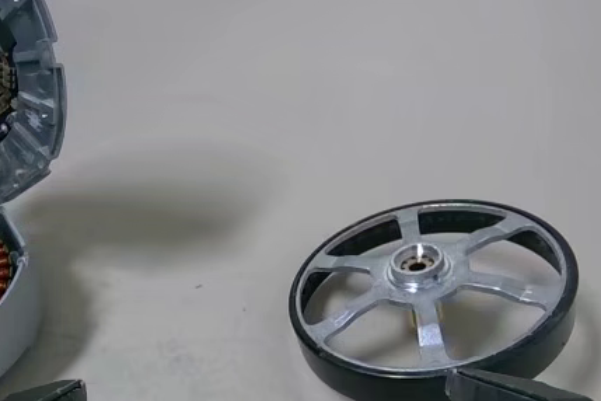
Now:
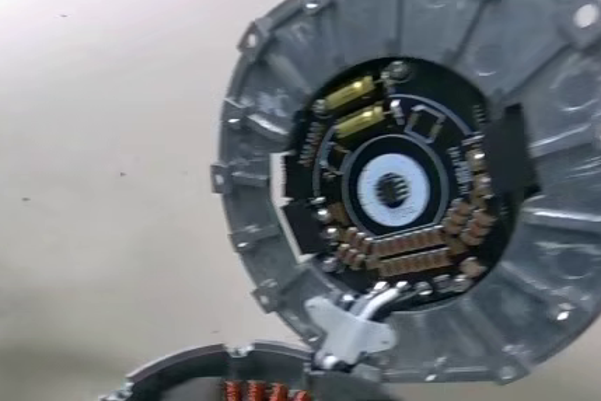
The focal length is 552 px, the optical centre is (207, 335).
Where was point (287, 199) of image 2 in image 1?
out of view
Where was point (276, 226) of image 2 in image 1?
out of view
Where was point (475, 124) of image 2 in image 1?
out of view
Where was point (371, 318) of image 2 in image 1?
out of view
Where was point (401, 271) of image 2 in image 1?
out of view
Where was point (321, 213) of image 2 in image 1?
out of view
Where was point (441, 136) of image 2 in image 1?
out of view
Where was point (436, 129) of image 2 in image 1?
out of view
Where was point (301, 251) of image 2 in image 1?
out of view
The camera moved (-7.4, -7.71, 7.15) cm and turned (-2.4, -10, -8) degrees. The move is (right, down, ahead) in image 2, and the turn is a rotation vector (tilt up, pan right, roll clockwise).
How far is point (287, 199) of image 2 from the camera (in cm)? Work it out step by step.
Match in image 1: out of view, so can't triangulate
Depth ~ 13.3 cm
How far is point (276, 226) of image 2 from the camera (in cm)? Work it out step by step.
Match in image 1: out of view, so can't triangulate
Depth ~ 13.6 cm
